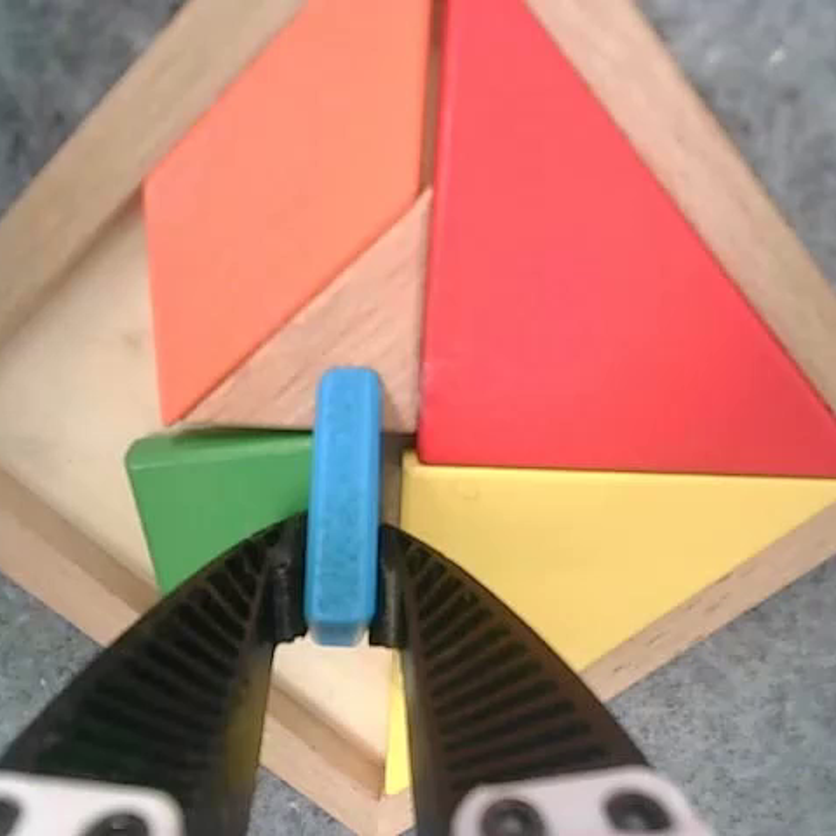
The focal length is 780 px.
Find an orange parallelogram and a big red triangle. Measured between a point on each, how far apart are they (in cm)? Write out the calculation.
Orange parallelogram: at (284, 194), depth: about 10.2 cm
Big red triangle: at (568, 296), depth: about 10.7 cm
Difference in the image plane: about 4.0 cm
Depth difference = 10.7 - 10.2 = 0.5 cm
Distance = sqrt(difference in the image plane^2 + depth difference^2) = sqrt(4.0^2 + 0.5^2) = 4.0 cm
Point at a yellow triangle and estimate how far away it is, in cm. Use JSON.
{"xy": [587, 556], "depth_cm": 12.3}
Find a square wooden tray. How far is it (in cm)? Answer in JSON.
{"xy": [67, 209], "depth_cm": 10.5}
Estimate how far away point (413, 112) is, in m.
0.10
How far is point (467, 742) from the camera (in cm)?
8.3
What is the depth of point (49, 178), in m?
0.10
